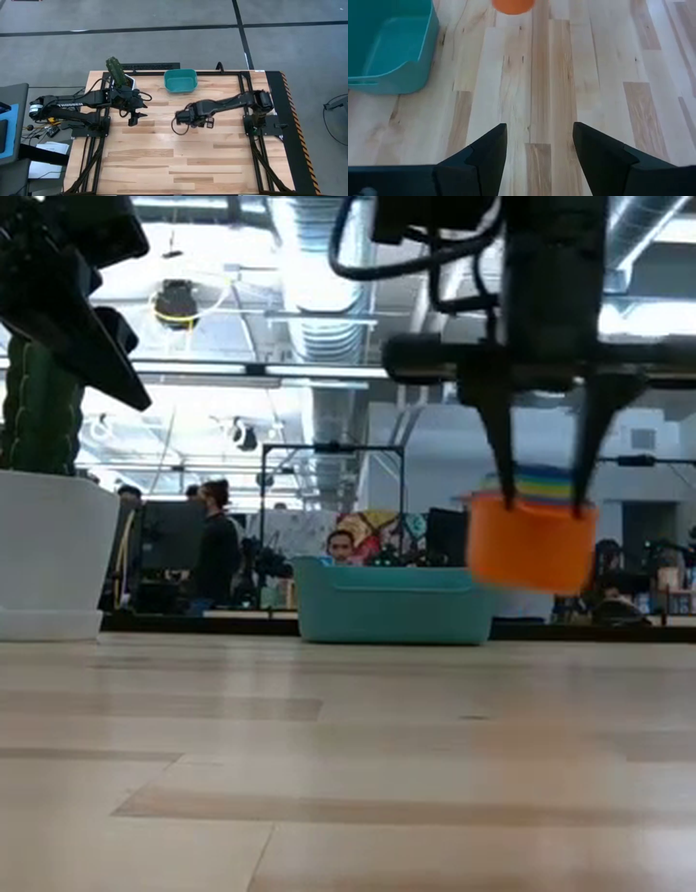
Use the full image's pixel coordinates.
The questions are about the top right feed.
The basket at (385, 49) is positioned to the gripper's left.
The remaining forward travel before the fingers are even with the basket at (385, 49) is 25.5 centimeters.
